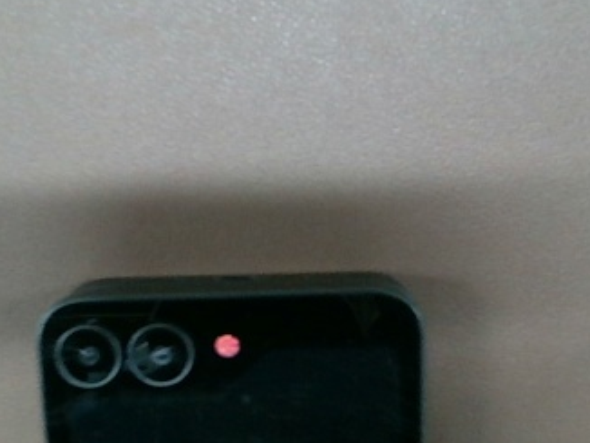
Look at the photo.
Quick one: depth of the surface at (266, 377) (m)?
0.13 m
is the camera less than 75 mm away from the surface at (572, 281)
no
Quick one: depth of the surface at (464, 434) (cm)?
14 cm
